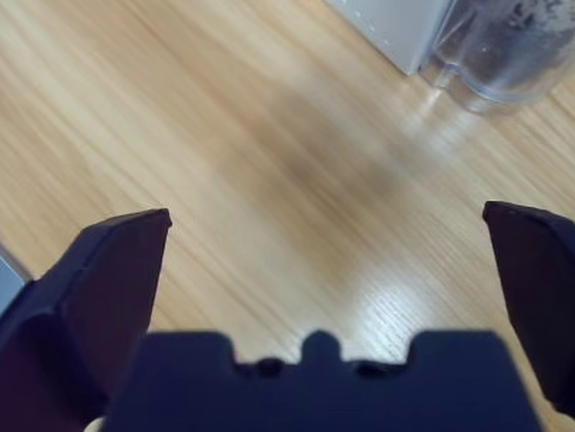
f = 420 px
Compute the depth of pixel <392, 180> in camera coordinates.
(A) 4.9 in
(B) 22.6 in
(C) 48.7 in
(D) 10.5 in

D

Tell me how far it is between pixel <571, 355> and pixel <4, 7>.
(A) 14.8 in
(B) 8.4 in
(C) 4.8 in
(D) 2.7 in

A

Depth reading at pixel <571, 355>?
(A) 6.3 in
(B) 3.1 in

B

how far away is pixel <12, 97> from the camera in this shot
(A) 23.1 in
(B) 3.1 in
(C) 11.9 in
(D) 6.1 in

C

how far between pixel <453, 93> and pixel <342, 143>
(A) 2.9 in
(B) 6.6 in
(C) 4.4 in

A

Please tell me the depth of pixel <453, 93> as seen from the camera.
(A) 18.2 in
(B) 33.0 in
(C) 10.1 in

C

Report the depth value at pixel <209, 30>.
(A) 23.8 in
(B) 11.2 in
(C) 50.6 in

B

